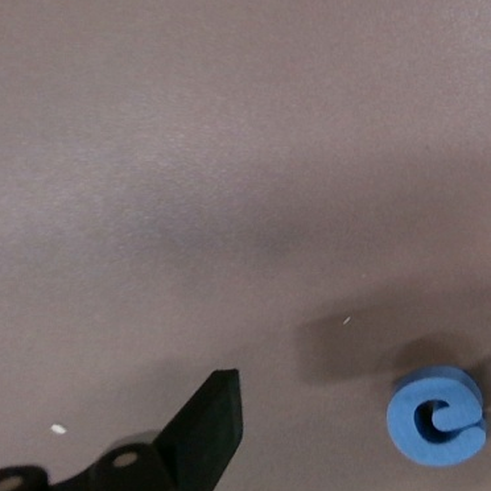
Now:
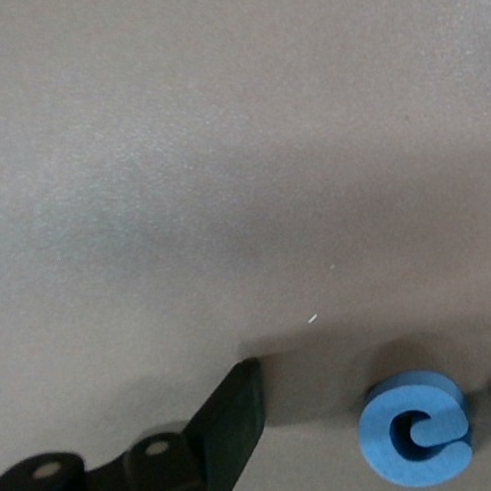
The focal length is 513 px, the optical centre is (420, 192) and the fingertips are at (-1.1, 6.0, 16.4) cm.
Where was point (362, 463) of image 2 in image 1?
[390, 445]
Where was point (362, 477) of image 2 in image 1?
[390, 456]
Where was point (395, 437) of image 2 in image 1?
[418, 423]
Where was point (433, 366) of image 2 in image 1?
[450, 359]
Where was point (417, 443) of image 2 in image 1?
[438, 428]
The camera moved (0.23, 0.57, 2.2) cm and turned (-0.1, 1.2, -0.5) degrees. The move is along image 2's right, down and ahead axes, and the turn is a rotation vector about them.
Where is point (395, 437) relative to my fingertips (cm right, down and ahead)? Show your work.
In image 1: (418, 423)
Lens distortion: small
Corrected for the turn = (418, 423) rotated by (0.1, -1.2, 0.5) degrees = (405, 422)
Shift in y = 422 − 437 = -15 px
Pixels from centre = 422 − 192 = 230 px
Depth = (focal length × move down − pixels from centre × move ahead) / shift = (513 × 0.57 − 230 × 2.2) / (-15) = (292.41 − 506) / (-15) = -213.59 / (-15) = 14.2 cm
Right of the camera = (x − centre x) × depth / focal length = (395 − 420) × 14.2 / 513 = -0.7 cm
Down from the camera = (y − centre y) × depth / focal length = (437 − 192) × 14.2 / 513 = 6.8 cm
From the fingertips = (right, down, depth) − fingertips = (-0.7, 6.8, 14.2) − (-1.1, 6.0, 16.4) = (0.4, 0.8, -2.2) cm
Between the fingers? yes
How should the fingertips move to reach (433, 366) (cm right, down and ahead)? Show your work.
In image 1: (450, 359)
Lens distortion: small
Corrected for the turn = (450, 359) rotated by (0.1, -1.2, 0.5) degrees = (438, 358)
Shift in y = 358 − 366 = -8 px, too small to triangulate
Depth ≈ 14.6 cm
Right of the camera = (x − centre x) × depth / focal length = (433 − 420) × 14.6 / 513 = 0.4 cm
Down from the camera = (y − centre y) × depth / focal length = (366 − 192) × 14.6 / 513 = 5.0 cm
From the fingertips = (right, down, depth) − fingertips = (0.4, 5.0, 14.6) − (-1.1, 6.0, 16.4) = (1.5, -1.0, -1.8) cm
Between the fingers? maybe
